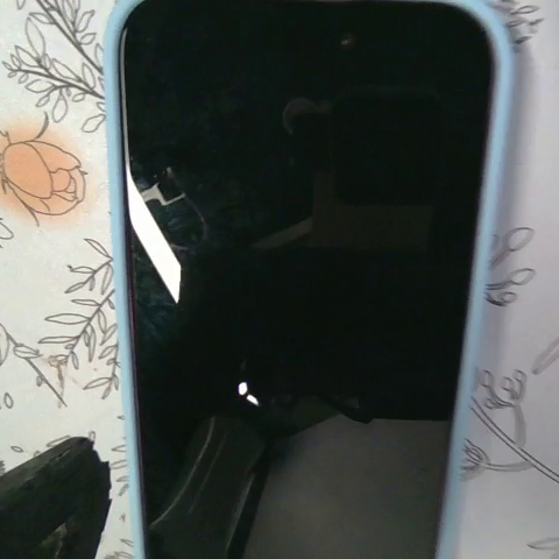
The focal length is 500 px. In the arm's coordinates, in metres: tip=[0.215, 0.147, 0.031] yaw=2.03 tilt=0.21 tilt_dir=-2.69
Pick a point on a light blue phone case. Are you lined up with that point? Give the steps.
Light blue phone case: pixel (465, 387)
Where the gripper would land: (346, 402)
Error right in the image ≈ 0.028 m
Error up in the image ≈ 0.003 m
Image right, in the arm's axes = (cos(yaw), sin(yaw)) = (cos(2.03), sin(2.03)) = (-0.443, 0.896)
Image up, in the arm's axes = (-sin(yaw), cos(yaw)) = (-0.896, -0.443)
Move = error right · image right + error up · image up = 0.028 · (-0.443, 0.896) + 0.003 · (-0.896, -0.443) = (-0.015, 0.024) m
New position = tip + move = (0.215, 0.147) + (-0.015, 0.024) = (0.200, 0.171) m
Length of the move = √((-0.015)² + 0.024²) = 0.028 m
Lined up (within 0.02 m)? 0.028 ≥ 0.02, so no
